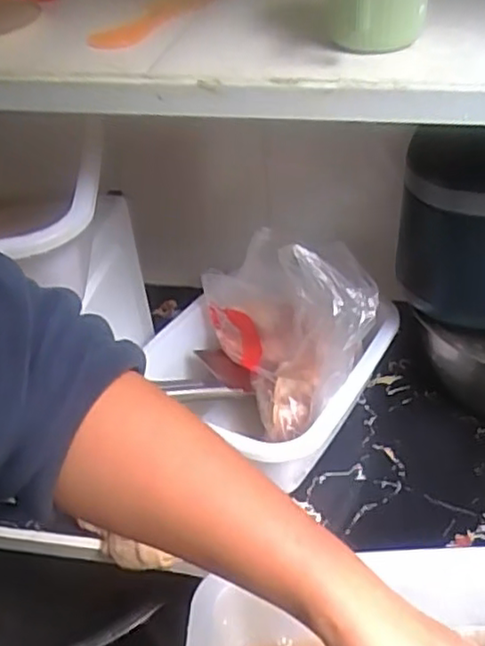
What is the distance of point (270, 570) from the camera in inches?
13.77

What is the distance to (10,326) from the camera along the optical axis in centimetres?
32.9

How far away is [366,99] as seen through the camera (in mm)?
432

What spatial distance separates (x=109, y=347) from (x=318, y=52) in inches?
10.03

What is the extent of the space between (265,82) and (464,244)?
272 millimetres

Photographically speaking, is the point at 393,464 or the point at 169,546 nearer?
the point at 169,546

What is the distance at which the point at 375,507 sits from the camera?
2.422 feet

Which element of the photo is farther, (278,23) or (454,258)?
(454,258)

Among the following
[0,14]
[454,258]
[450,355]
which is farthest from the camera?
[450,355]

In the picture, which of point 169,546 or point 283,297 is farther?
point 283,297

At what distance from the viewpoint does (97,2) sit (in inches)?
25.60

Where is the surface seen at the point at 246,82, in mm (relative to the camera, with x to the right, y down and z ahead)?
(3, -161, 448)

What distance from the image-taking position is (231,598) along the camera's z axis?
539mm

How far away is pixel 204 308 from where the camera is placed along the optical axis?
807 millimetres

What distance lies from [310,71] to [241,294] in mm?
356

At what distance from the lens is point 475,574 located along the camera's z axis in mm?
527

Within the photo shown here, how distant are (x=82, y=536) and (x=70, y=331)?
1.452ft

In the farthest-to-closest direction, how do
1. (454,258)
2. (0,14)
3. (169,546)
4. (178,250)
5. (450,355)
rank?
(178,250) > (450,355) > (454,258) > (0,14) > (169,546)

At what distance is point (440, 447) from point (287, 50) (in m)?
0.499

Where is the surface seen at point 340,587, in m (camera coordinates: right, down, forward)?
(0.051, 0.137, 0.342)

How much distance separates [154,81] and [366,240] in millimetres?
585

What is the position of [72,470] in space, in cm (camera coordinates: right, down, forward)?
(-8.8, 7.7, 35.3)

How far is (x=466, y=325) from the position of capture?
0.689 meters
